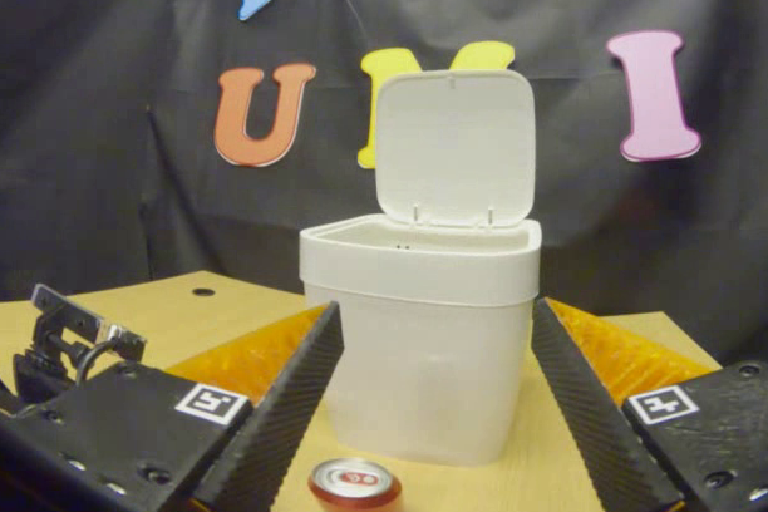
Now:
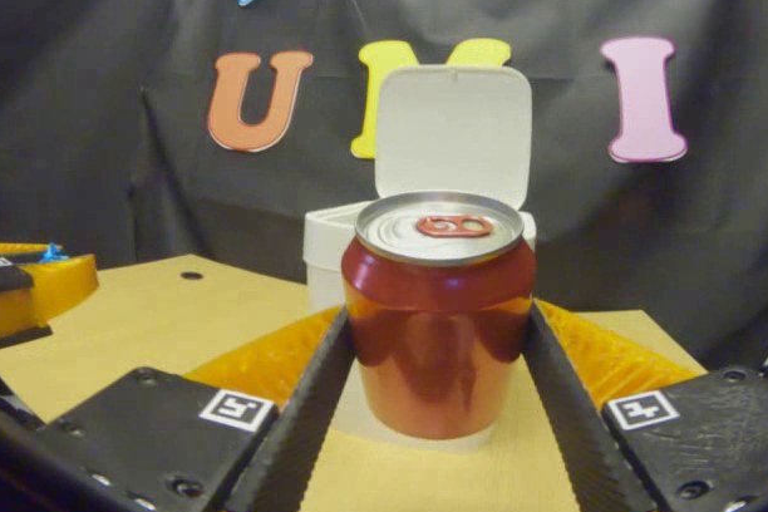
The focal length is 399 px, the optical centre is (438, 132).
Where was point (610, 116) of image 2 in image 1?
[620, 114]
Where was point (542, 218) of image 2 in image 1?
[552, 223]
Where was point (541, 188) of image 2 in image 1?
[550, 192]
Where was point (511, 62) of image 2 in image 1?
[515, 63]
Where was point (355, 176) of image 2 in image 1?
[361, 187]
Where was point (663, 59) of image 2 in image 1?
[671, 53]
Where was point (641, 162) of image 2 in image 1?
[655, 160]
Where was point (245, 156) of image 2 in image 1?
[252, 171]
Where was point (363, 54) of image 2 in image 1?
[365, 63]
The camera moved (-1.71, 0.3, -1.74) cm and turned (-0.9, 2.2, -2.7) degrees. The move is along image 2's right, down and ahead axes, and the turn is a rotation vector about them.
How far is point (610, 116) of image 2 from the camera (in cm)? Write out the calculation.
In image 1: (620, 114)
Lens distortion: too large to triangulate
Depth by eye ~ 75.9 cm
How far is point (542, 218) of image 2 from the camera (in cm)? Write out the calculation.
In image 1: (552, 223)
Lens distortion: too large to triangulate
Depth by eye ~ 76.7 cm
